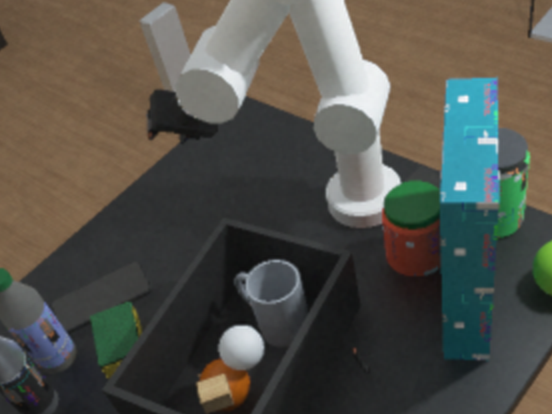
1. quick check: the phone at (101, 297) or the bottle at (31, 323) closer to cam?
The bottle
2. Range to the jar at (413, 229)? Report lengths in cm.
99.4 centimetres
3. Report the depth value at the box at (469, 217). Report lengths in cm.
76.4 centimetres
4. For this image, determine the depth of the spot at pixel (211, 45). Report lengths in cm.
98.8 centimetres
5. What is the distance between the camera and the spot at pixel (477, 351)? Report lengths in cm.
93.7 centimetres
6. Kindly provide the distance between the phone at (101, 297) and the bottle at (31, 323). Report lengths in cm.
16.7 centimetres
